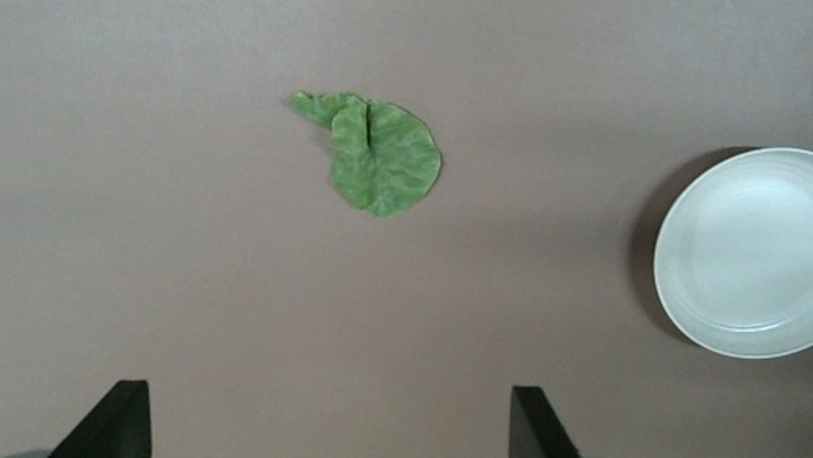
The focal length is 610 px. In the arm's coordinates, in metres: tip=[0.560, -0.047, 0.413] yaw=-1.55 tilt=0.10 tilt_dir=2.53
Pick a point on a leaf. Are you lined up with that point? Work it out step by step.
Leaf: pixel (387, 158)
Where the gripper would land: (384, 178)
Offset right in the image ≈ 0.003 m
Offset up in the image ≈ 0.019 m
Image right, in the arm's axes = (cos(yaw), sin(yaw)) = (cos(-1.55), sin(-1.55)) = (0.021, -1.000)
Image up, in the arm's axes = (-sin(yaw), cos(yaw)) = (1.000, 0.021)
Move = offset right × image right + offset up × image up = 0.003 × (0.021, -1.000) + 0.019 × (1.000, 0.021) = (0.019, -0.003) m
New position = tip + move = (0.560, -0.047) + (0.019, -0.003) = (0.579, -0.050) m
Distance to move = √(0.019² + (-0.003)²) = 0.019 m
Lined up (within 0.02 m)? 0.019 < 0.02, so yes
